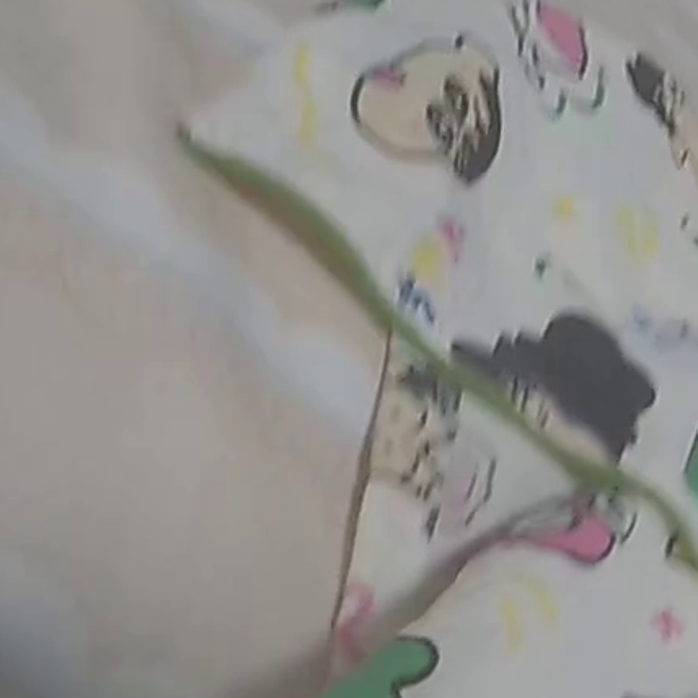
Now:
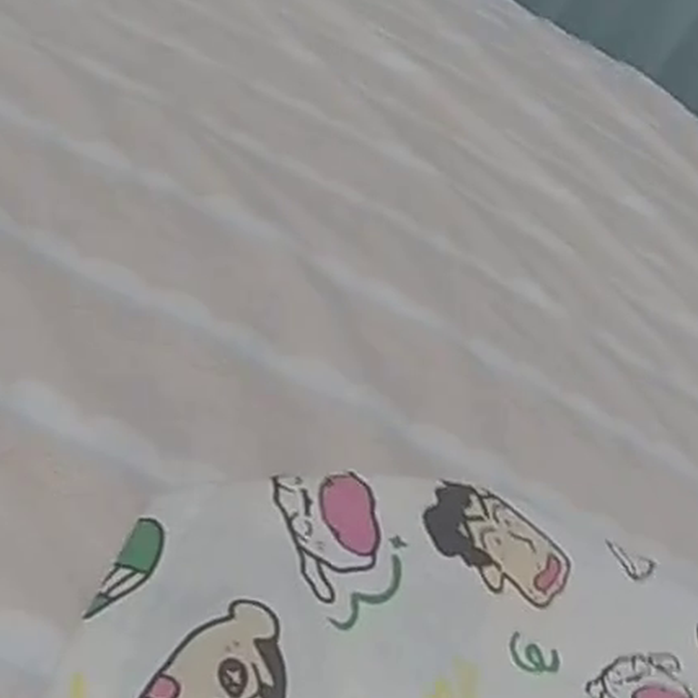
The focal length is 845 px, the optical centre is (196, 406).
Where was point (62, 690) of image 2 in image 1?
[284, 52]
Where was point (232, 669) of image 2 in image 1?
[455, 89]
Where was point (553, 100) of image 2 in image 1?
out of view
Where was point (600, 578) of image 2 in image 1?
out of view
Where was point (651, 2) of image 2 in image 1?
out of view
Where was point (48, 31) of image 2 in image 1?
out of view
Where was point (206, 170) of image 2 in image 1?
out of view
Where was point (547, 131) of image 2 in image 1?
out of view
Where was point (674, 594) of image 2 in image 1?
out of view
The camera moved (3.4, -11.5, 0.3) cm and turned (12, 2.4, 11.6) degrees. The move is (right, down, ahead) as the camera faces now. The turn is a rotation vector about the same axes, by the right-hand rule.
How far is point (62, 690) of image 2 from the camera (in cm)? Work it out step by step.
Same point in image 1: (284, 52)
Lens distortion: too large to triangulate
Depth by eye ≈ 20.7 cm
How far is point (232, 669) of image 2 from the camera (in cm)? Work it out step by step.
Same point in image 1: (455, 89)
Lens distortion: too large to triangulate
Depth by eye ≈ 21.3 cm
